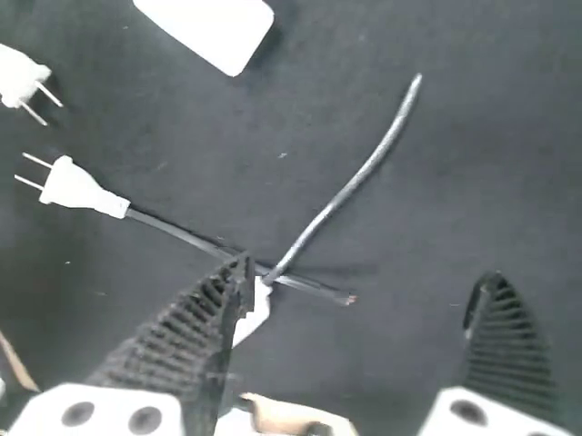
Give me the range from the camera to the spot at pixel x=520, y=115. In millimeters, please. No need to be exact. The spot at pixel x=520, y=115 is at a depth of 194 mm.
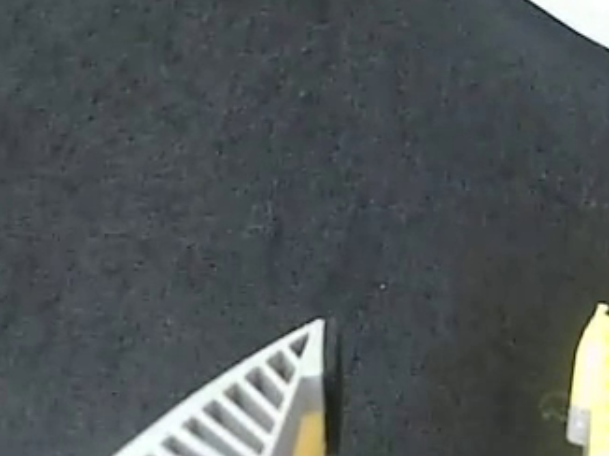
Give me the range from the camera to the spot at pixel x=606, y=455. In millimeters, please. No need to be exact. The spot at pixel x=606, y=455 is at a depth of 99 mm.
